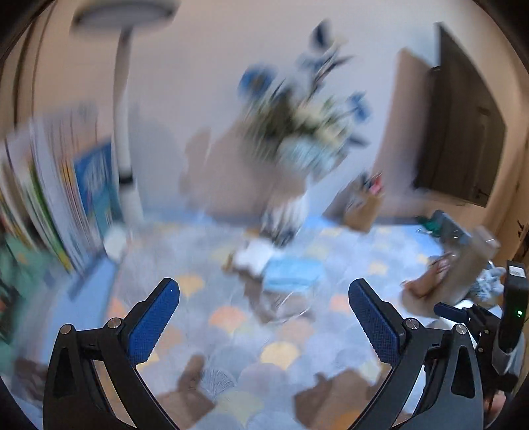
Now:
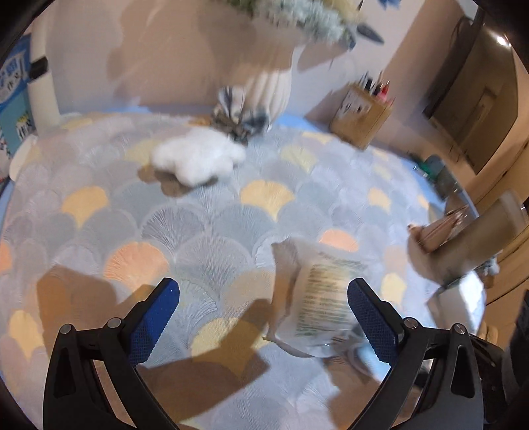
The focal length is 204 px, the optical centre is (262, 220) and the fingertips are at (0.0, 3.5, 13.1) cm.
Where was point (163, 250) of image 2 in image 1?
[244, 311]
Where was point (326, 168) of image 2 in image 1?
[335, 256]
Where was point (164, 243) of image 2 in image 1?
[244, 308]
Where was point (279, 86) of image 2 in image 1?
[300, 206]
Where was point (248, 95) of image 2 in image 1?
[282, 216]
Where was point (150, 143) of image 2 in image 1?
[224, 248]
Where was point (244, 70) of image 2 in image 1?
[278, 197]
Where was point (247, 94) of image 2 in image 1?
[281, 215]
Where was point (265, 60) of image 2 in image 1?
[290, 188]
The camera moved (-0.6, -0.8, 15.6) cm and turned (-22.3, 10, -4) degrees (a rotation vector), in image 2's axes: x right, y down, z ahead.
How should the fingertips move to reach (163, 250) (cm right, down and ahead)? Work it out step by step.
Match in image 1: (244, 311)
Lens distortion: too large to triangulate
Depth by eye ≈ 14.7 cm
Right of the camera ≈ -7.9 cm
Down from the camera ≈ 2.4 cm
Offset = (right, down, depth) − fingertips = (-7.9, 2.4, 14.7) − (0.0, 3.5, 13.1) = (-7.9, -1.1, 1.6) cm
Would closing now pinch that exact spot? no
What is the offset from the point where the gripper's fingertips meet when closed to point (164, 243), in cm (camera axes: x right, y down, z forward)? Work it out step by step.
Match in image 1: (244, 308)
Lens distortion: too large to triangulate
Depth by eye ≈ 15.0 cm
Right of the camera ≈ -7.9 cm
Down from the camera ≈ 1.9 cm
Offset = (right, down, depth) − fingertips = (-7.9, 1.9, 15.0) − (0.0, 3.5, 13.1) = (-7.9, -1.6, 1.9) cm
Would closing now pinch that exact spot? no
